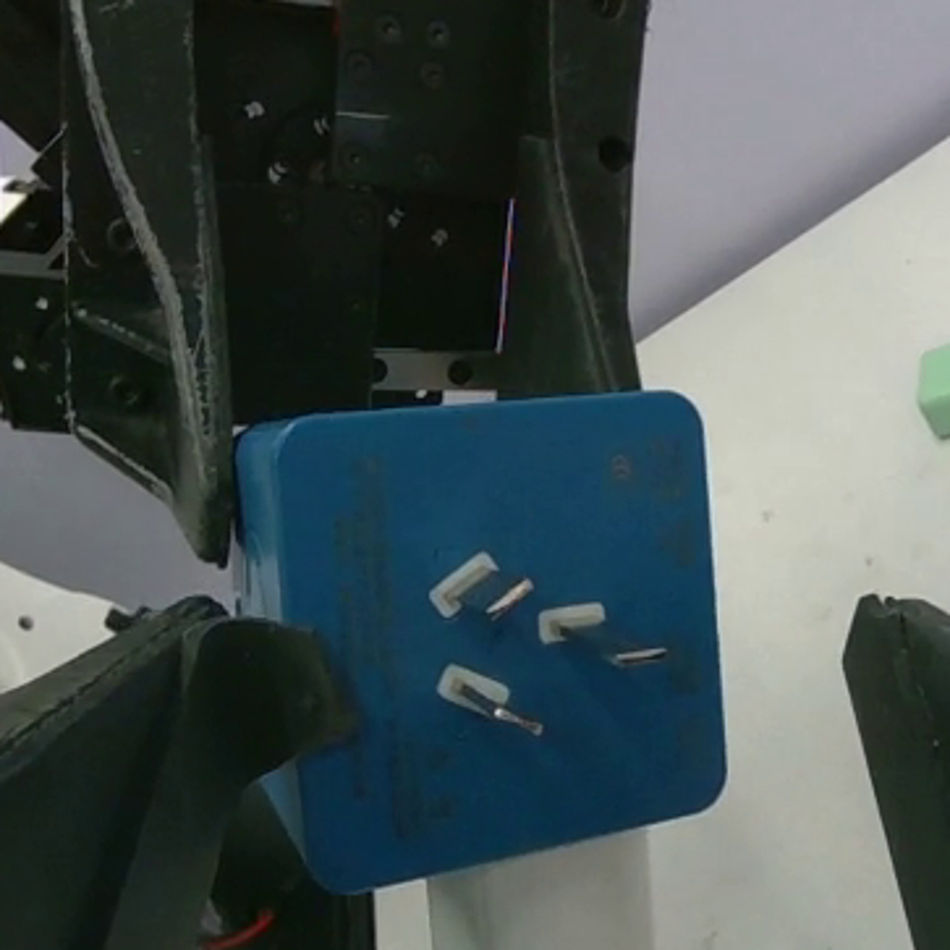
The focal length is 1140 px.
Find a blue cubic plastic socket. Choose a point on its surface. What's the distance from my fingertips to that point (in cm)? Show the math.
Where the fingertips would meet: at (549, 614), depth ≈ 14.9 cm
Blue cubic plastic socket: at (553, 482), depth ≈ 14.7 cm
Ahead = object depth - fingertip depth = 14.7 - 14.9 = -0.2 cm
Right of the fingertips ≈ 0.1 cm
Down from the fingertips ≈ -1.7 cm
Distance = sqrt(ahead^2 + right^2 + down^2) = sqrt((-0.2)^2 + 0.1^2 + (-1.7)^2) = 1.7 cm
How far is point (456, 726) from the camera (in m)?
0.143
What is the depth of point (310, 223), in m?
0.226
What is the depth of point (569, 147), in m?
0.219
